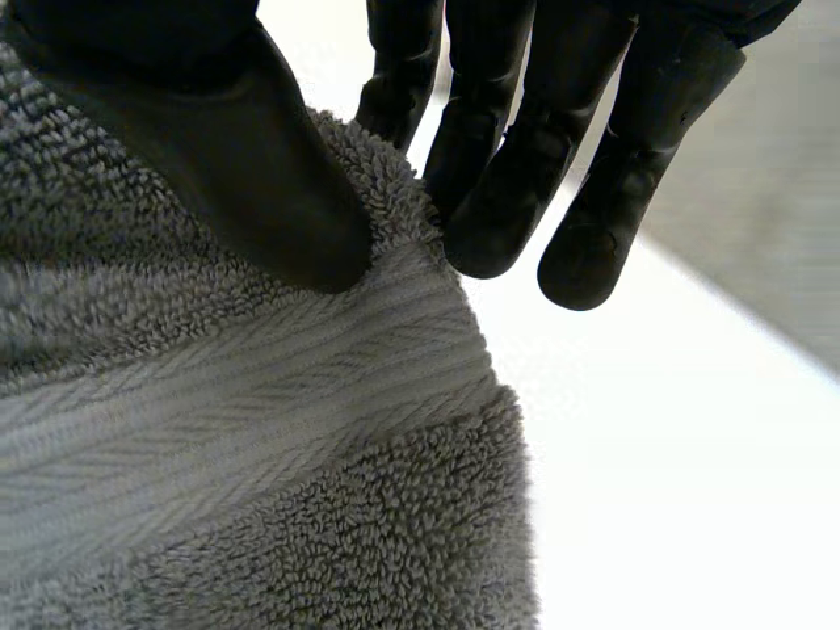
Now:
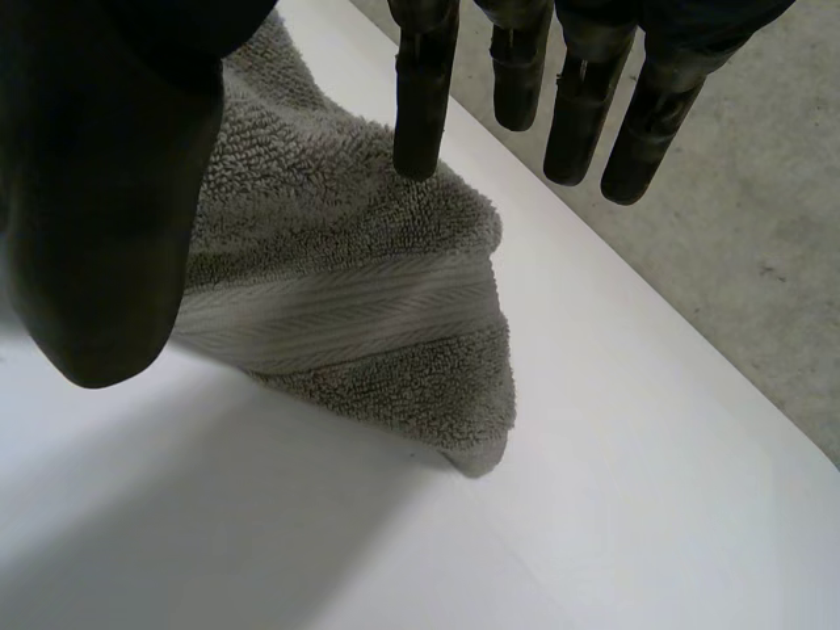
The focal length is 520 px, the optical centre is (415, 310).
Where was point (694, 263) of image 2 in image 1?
out of view
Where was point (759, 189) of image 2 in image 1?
out of view
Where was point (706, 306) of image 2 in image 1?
out of view
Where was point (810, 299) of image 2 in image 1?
out of view
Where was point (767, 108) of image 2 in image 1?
out of view
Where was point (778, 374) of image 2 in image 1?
out of view
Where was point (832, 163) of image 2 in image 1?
out of view
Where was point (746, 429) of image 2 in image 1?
out of view
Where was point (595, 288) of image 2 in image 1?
out of view
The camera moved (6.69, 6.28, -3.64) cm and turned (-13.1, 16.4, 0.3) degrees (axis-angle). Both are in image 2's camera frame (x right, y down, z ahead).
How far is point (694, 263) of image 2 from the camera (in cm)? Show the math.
Same point in image 1: out of view, so can't triangulate
Estimated depth ≈ 64.6 cm
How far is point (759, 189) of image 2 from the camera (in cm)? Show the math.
Same point in image 1: out of view, so can't triangulate
Estimated depth ≈ 59.3 cm
